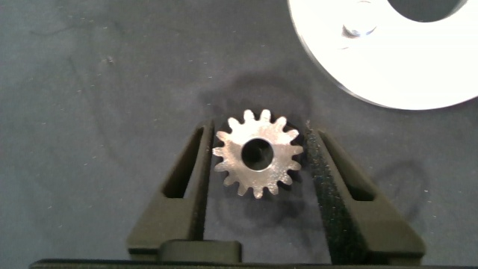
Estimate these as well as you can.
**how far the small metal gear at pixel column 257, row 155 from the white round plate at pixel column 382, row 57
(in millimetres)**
about 81mm

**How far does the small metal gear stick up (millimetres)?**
about 18mm

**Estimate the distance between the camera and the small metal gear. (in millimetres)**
about 129mm

